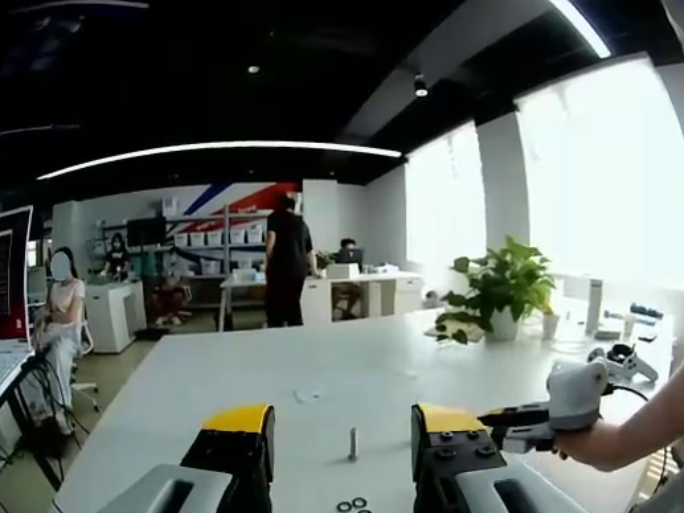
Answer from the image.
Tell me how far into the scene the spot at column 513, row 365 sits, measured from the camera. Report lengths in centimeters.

Approximately 60.5 cm

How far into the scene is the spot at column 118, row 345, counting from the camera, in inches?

Approximately 89.3 in

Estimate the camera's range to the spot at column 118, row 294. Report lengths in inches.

Approximately 96.6 in

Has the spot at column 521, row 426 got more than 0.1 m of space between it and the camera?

Yes

